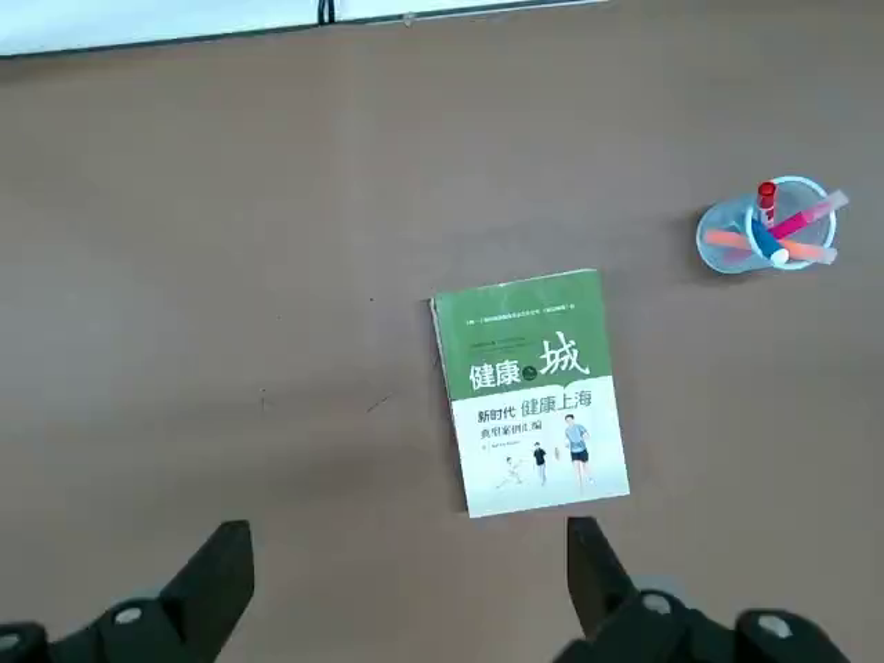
Q: How wide does the book seen at [522, 344] measure?
A: About 17.2 cm
Q: Camera distance of the book seen at [522, 344]?
A: About 55.8 cm
